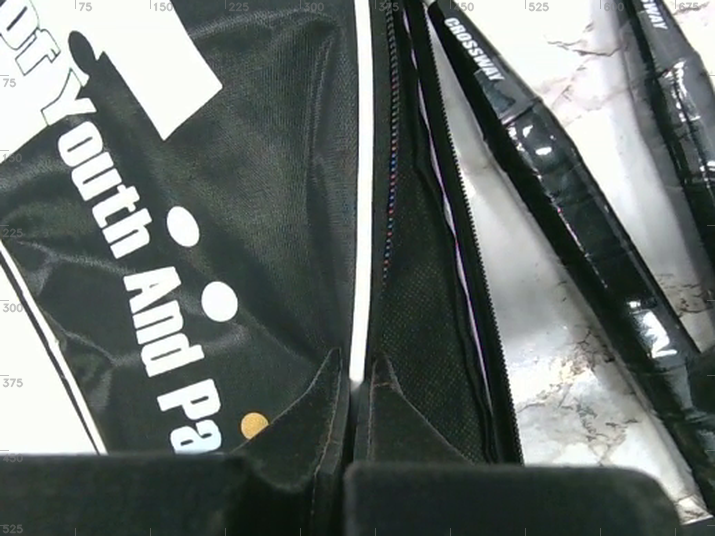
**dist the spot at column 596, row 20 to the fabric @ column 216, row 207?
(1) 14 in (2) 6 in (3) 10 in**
(2)

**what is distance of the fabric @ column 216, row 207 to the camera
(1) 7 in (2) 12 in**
(1)

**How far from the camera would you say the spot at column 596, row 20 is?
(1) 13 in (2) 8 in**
(2)

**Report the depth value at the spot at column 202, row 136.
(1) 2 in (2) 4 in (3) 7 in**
(3)

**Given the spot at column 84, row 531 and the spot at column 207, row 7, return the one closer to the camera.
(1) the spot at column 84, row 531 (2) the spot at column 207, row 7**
(1)

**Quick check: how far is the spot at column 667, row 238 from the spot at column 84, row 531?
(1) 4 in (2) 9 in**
(2)

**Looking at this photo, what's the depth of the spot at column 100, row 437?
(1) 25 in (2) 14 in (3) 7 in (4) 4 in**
(3)

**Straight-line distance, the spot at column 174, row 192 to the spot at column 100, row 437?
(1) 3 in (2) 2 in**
(1)

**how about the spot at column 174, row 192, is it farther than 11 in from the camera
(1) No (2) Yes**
(1)

